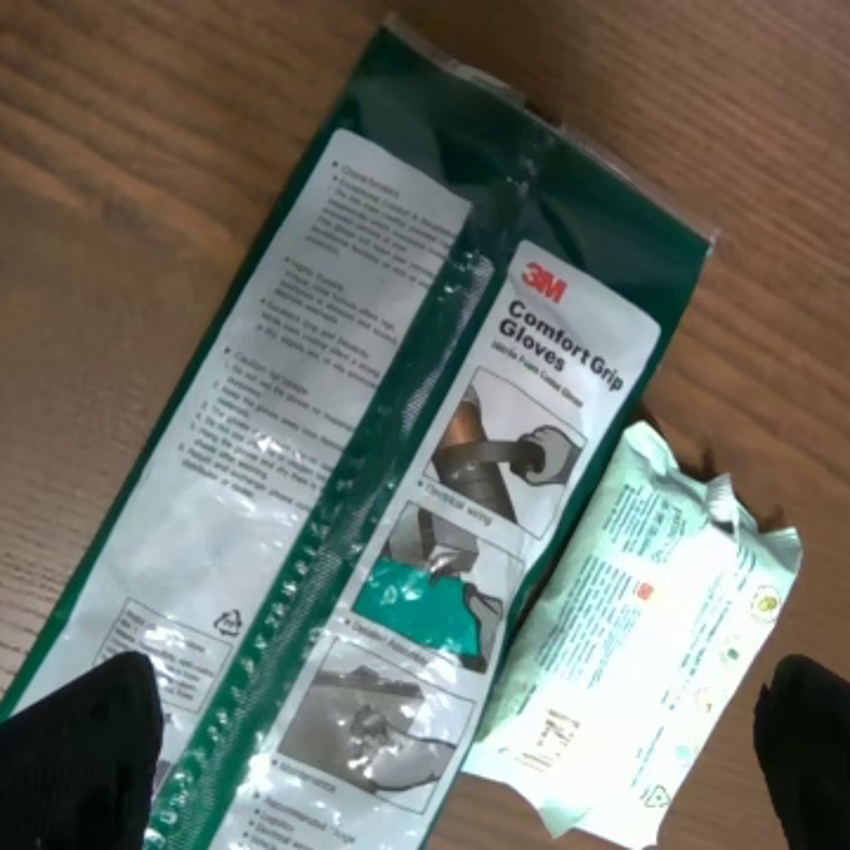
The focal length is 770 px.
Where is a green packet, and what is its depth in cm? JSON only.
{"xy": [362, 480], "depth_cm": 23.9}
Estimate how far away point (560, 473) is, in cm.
25.5
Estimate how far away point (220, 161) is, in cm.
24.4
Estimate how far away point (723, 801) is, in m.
0.290
